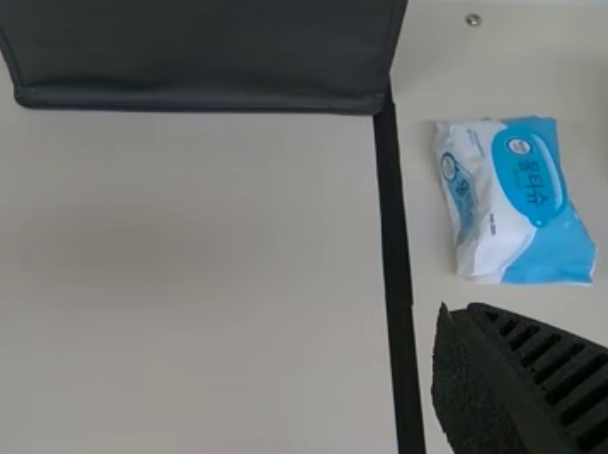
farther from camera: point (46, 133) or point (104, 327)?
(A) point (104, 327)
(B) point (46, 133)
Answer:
B
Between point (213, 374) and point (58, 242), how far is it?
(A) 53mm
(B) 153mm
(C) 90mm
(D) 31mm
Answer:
B
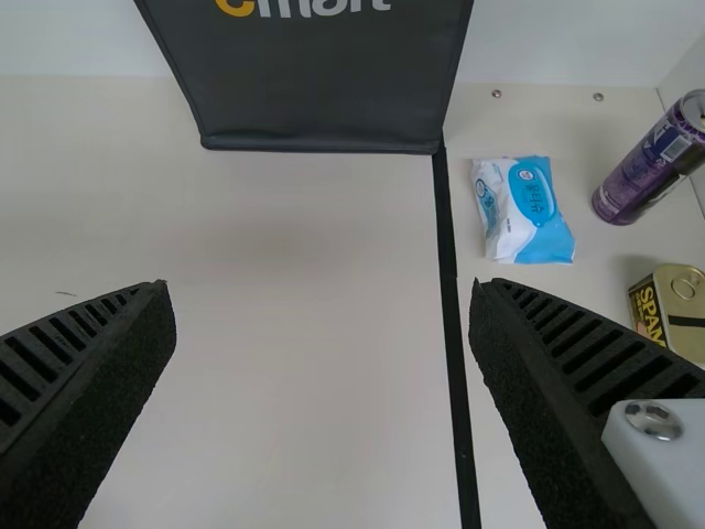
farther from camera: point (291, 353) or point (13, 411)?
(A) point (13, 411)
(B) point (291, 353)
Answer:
B
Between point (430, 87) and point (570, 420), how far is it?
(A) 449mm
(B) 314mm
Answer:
A
